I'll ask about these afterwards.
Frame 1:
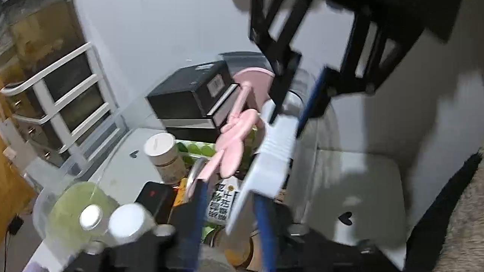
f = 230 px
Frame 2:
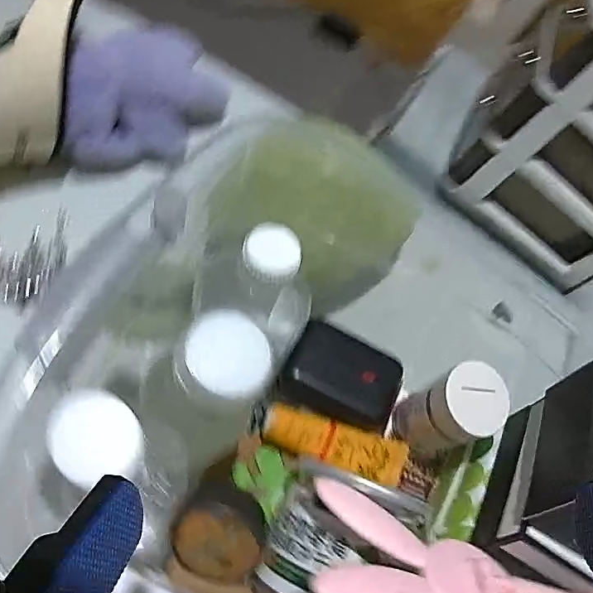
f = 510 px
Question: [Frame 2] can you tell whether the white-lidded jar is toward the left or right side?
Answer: Right.

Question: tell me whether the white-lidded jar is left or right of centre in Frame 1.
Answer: Left.

